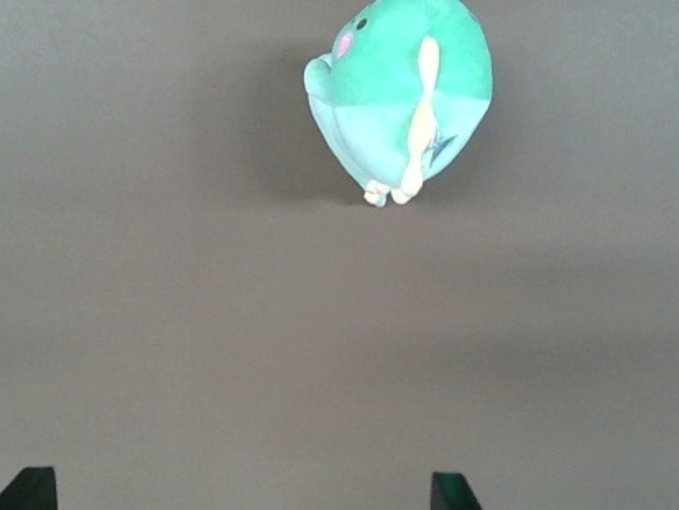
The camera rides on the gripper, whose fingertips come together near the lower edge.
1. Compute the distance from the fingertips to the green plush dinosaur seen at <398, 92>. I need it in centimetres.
27.5 centimetres
